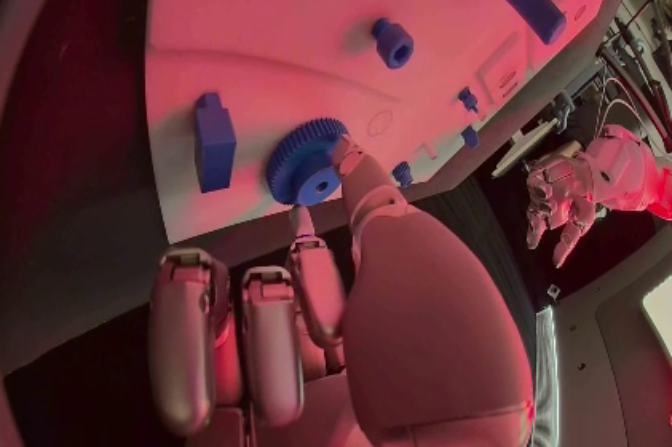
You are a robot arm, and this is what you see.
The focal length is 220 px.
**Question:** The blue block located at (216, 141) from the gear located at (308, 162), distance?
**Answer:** 0.065 m

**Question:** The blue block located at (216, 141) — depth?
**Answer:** 0.058 m

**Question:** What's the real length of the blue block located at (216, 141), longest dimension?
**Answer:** 0.031 m

